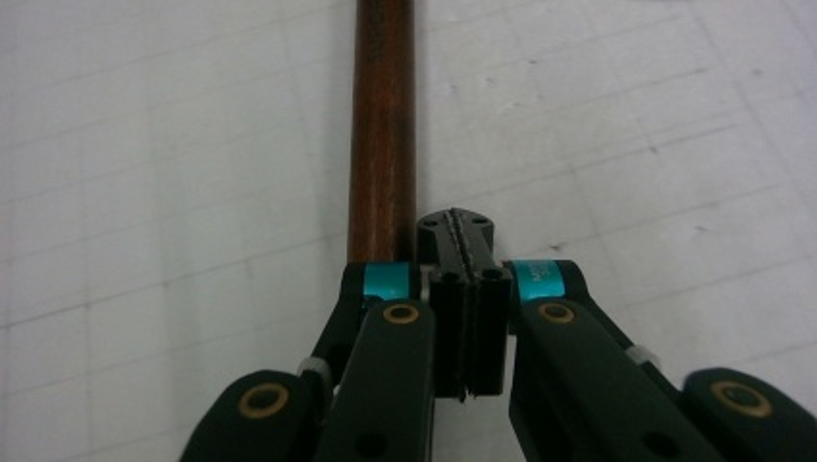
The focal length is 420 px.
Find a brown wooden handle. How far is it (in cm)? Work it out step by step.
Location: (382, 187)
Edges: (354, 129), (413, 132)
Apparent size = √((413 − 354)² + (132 − 129)²) = 59 px
Actual size ≈ 1.4 cm
Distance = focal length × actual size / apparent size = 420 × 1.4 / 59 = 10.0 cm
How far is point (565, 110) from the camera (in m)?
0.122
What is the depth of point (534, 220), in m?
0.114
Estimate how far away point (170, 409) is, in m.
0.109
